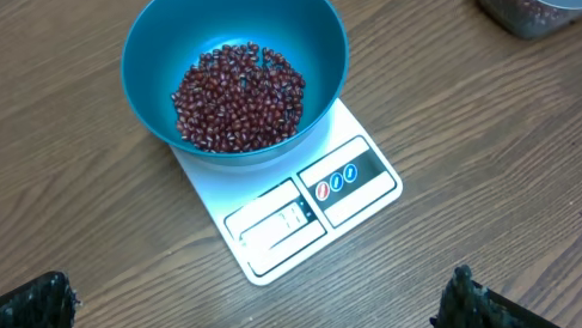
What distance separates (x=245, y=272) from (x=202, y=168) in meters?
0.10

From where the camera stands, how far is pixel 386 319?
0.31 metres

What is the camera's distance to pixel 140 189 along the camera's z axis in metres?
0.35

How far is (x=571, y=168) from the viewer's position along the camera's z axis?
35.9cm

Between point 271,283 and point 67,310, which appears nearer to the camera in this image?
point 67,310

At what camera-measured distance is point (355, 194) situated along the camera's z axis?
333 mm

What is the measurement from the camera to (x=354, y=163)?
33.9 centimetres

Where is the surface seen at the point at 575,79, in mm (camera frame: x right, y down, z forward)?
(274, -82, 392)

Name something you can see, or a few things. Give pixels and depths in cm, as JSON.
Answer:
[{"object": "display", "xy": [273, 219], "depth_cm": 32.2}]

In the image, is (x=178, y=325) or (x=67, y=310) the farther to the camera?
(x=178, y=325)

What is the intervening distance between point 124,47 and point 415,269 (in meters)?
0.29

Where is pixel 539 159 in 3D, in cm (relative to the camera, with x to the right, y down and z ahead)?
(22.2, -0.4, 36.2)

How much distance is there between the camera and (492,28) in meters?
0.41

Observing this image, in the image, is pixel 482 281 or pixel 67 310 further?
pixel 482 281

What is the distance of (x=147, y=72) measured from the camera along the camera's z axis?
30.6 cm

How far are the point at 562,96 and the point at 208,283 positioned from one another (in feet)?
1.22

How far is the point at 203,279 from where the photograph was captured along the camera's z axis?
32.2cm

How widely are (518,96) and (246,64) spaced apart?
26.1 centimetres
